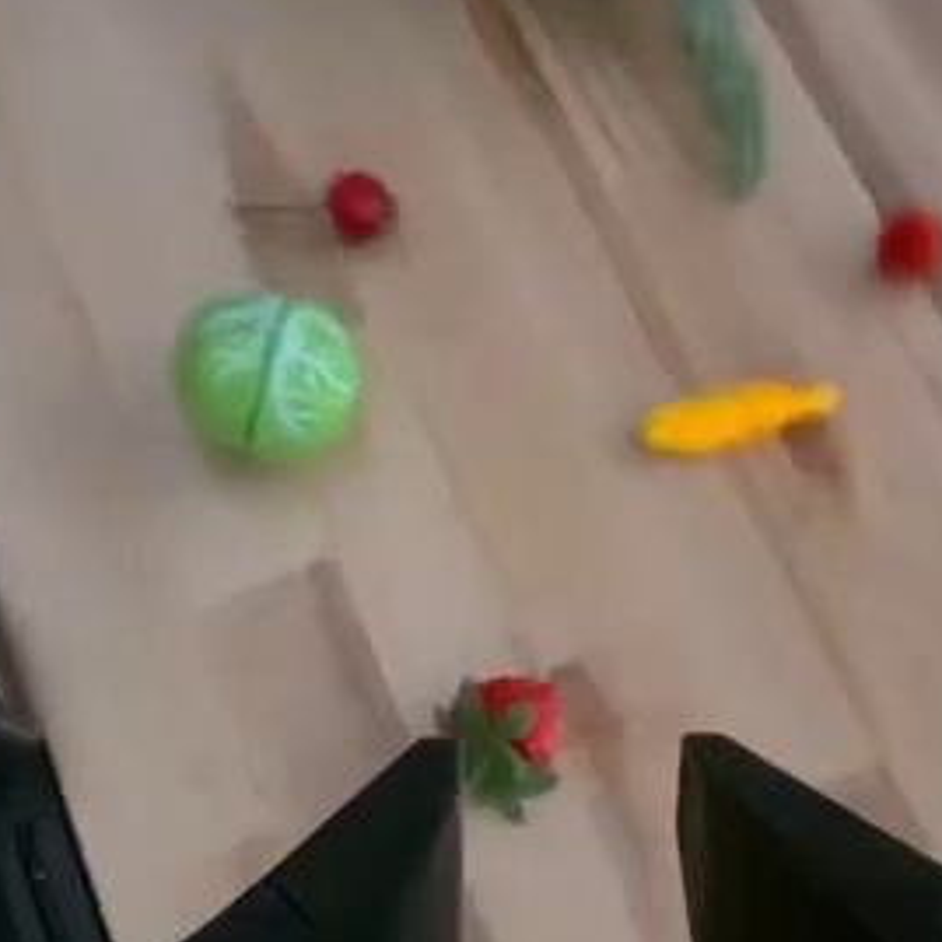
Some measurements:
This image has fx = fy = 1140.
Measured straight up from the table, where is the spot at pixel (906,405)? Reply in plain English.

Its height is 0.0 centimetres.

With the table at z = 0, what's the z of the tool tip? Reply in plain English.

The tips are 21.8 centimetres up.

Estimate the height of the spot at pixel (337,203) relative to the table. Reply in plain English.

It's 1.5 centimetres up.

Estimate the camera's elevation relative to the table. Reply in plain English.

It's 32.7 centimetres up.

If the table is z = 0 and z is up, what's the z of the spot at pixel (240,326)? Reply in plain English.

Its height is 4.1 centimetres.

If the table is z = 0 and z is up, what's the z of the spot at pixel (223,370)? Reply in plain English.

Its height is 4.0 centimetres.

